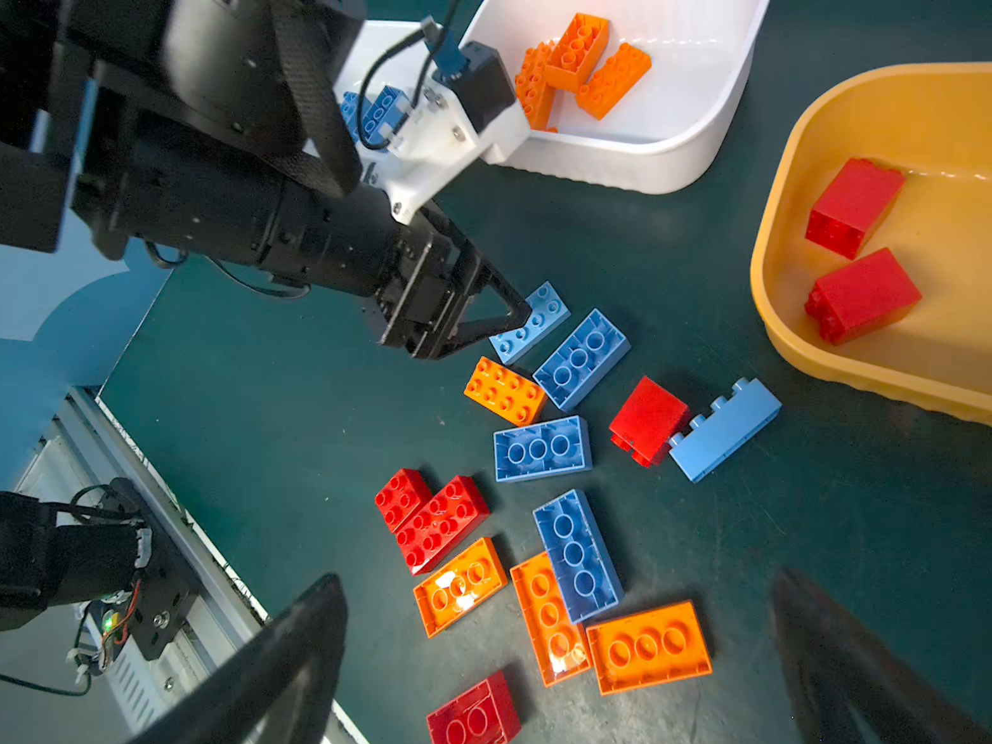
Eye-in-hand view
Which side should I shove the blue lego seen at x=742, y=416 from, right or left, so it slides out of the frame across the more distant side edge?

Right.

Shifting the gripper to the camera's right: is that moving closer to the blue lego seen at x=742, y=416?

Yes.

